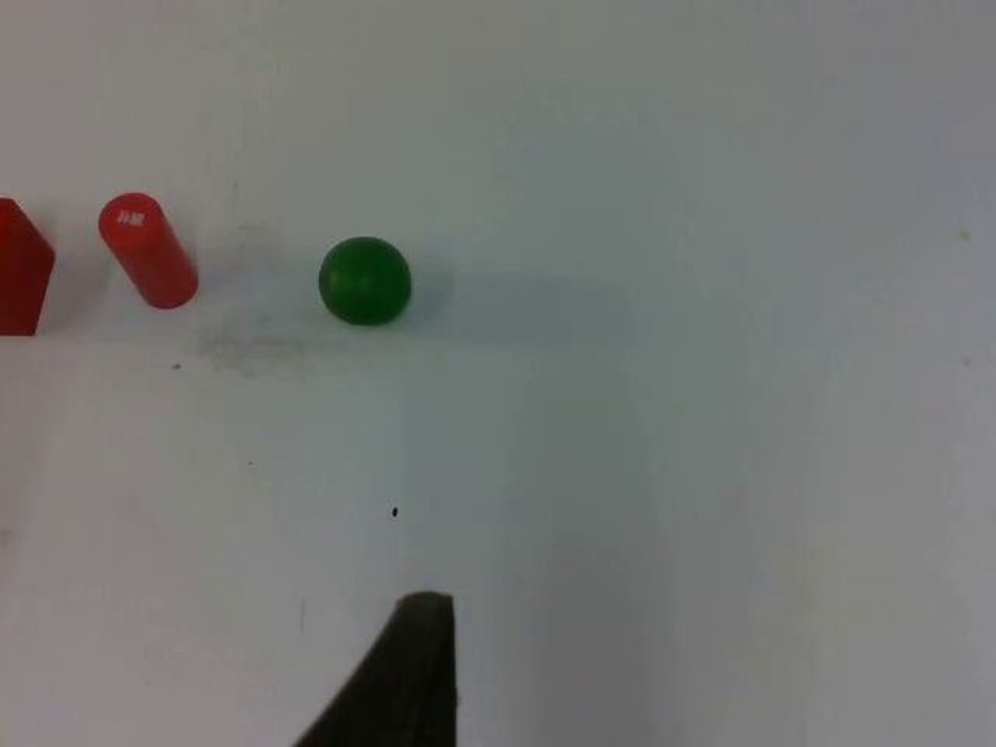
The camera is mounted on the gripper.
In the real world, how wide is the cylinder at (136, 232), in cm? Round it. I'd estimate 3 centimetres.
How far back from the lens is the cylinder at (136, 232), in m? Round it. 0.43 metres.
